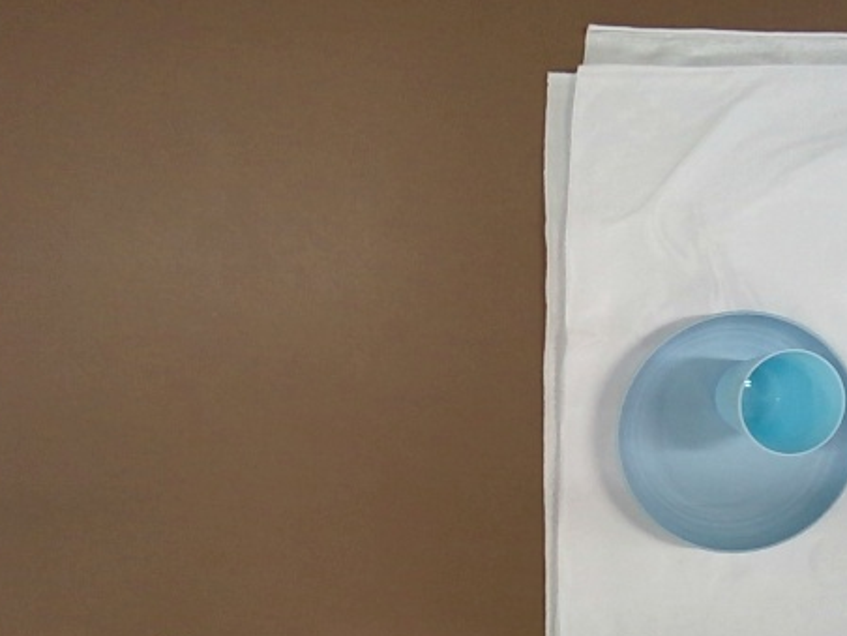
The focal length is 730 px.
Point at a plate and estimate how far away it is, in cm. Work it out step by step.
Pixel: (686, 464)
Endpoints: (739, 312), (739, 550)
Size in the image = 550 - 312 = 238 px
Real size ≈ 19.7 cm
Distance from the camera = focal length × real size / size in the image = 730 × 19.7 / 238 = 60.4 cm
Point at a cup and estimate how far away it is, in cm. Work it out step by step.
Pixel: (789, 402)
Endpoints: (718, 402), (844, 402)
Size in the image = 844 - 718 = 126 px
Real size ≈ 9.3 cm
Distance from the camera = focal length × real size / size in the image = 730 × 9.3 / 126 = 53.9 cm
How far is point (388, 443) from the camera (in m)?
0.622
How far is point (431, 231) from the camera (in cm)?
59.8
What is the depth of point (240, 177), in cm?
59.7
